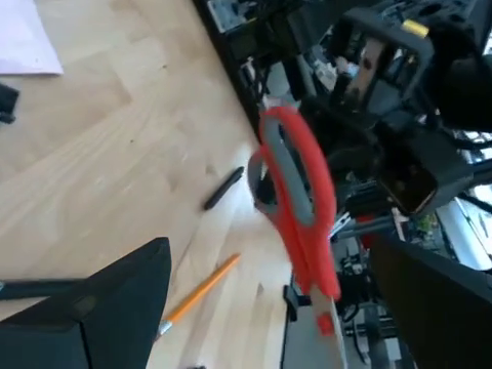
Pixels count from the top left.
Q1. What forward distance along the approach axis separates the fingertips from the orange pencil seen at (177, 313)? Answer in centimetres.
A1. About 13.2 cm.

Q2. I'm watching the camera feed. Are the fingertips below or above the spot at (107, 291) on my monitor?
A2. The fingertips appear above the spot at (107, 291) in the picture.

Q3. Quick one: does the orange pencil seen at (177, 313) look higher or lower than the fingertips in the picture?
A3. In the picture, the orange pencil seen at (177, 313) appears lower than the fingertips.

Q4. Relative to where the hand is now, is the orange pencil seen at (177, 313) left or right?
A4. Going by the photo, left.

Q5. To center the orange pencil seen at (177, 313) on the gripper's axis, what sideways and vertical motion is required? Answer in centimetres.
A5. Go 6.2 cm left and 14.1 cm down.

